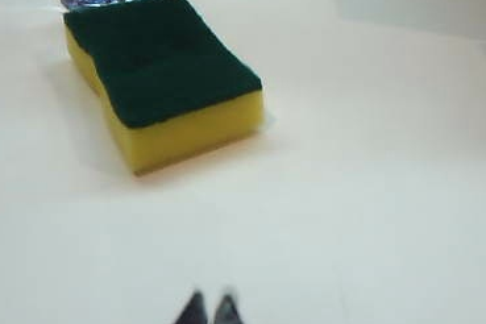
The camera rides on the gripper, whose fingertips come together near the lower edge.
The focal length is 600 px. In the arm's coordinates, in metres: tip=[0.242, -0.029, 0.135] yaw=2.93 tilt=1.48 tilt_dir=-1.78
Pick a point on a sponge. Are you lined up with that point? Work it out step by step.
Sponge: pixel (163, 78)
Spot straight below the gripper: below the picture
Error right in the picture: about -0.042 m
Error up in the picture: about 0.181 m
Picture right, in the arm's axes = (cos(yaw), sin(yaw)) = (cos(2.93), sin(2.93)) = (-0.978, 0.210)
Picture up, in the arm's axes = (-sin(yaw), cos(yaw)) = (-0.210, -0.978)
Move = error right * picture right + error up * picture up = -0.042 * (-0.978, 0.210) + 0.181 * (-0.210, -0.978) = (0.003, -0.186) m
Target = tip + move = (0.242, -0.029) + (0.003, -0.186) = (0.245, -0.215) m
Distance to move = sqrt(0.003^2 + (-0.186)^2) = 0.186 m
Lined up (within 0.02 m)? 0.186 >= 0.02, so no
